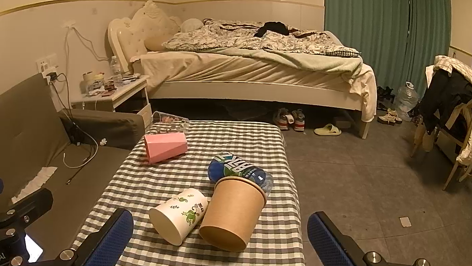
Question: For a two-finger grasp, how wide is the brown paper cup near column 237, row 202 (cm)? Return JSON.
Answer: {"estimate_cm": 7.3}

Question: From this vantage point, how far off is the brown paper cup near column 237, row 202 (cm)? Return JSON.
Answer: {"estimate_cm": 28.8}

